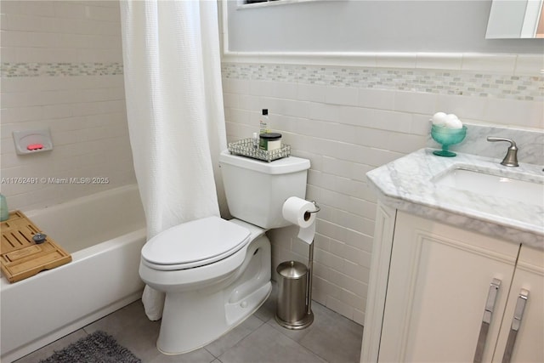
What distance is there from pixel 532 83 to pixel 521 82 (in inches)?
1.2

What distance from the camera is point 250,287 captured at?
6.53 feet

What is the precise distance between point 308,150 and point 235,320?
897 mm

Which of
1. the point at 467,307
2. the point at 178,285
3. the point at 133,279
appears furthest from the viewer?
the point at 133,279

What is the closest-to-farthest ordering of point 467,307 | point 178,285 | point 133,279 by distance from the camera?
point 467,307, point 178,285, point 133,279

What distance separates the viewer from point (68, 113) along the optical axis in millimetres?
2168

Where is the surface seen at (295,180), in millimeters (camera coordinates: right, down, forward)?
(112, -4, 1812)

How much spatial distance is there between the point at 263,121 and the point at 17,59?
129cm

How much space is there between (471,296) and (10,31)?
227 cm

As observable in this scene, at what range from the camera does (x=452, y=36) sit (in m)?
1.33

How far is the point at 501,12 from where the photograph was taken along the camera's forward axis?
122 cm

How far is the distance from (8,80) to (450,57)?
2.04 meters

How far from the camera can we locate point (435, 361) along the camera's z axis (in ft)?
3.55

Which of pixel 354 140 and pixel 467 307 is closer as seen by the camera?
pixel 467 307

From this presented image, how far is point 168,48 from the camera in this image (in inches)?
67.0

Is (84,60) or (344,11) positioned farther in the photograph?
(84,60)

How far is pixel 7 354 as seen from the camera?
155cm

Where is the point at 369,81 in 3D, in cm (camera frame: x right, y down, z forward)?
(40, -41, 157)

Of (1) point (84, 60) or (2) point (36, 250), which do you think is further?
(1) point (84, 60)

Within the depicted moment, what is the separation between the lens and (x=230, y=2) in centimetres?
200

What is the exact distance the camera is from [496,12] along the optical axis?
123cm

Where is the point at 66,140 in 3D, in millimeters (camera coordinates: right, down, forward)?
(-1183, -235, 2188)

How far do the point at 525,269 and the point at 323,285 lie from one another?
1178 millimetres
